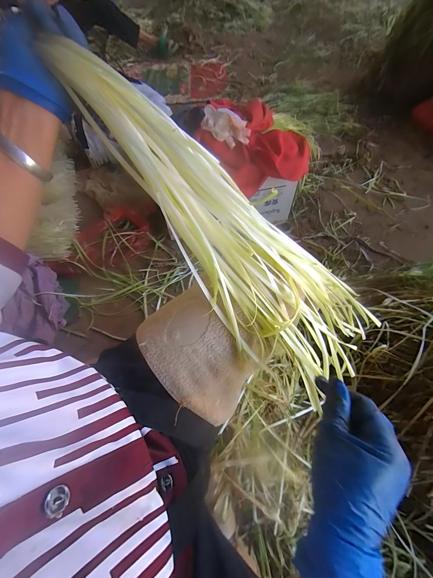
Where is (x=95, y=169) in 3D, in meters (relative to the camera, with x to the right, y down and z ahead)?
(-0.498, -0.489, 1.007)

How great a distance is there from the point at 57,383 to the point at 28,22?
0.332 meters

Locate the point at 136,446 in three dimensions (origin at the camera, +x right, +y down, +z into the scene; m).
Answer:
(-0.064, 0.127, 0.198)

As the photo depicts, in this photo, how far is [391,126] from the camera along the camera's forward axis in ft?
4.409

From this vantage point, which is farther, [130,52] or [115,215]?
[130,52]

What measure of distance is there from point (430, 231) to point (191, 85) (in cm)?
153.5

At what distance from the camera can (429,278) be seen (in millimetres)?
563

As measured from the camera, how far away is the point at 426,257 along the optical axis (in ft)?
2.624

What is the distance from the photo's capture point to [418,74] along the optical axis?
1.207m

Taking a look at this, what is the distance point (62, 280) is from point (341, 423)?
2.700ft

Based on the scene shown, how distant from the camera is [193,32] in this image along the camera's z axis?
6.465ft

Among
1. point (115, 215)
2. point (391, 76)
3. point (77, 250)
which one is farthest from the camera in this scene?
point (391, 76)

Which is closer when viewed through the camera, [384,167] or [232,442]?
[232,442]

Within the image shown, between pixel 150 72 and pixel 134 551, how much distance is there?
2.151m

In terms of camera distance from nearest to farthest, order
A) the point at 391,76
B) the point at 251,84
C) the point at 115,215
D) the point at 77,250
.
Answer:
the point at 77,250 → the point at 115,215 → the point at 391,76 → the point at 251,84

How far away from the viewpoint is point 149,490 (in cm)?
18.6

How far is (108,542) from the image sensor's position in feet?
0.483

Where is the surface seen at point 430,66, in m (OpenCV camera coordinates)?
(1.029, -1.070, 1.172)

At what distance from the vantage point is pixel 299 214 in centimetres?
91.1

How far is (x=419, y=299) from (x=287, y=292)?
1.352 ft

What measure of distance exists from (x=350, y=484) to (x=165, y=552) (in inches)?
5.36

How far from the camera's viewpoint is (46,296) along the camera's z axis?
0.656 meters
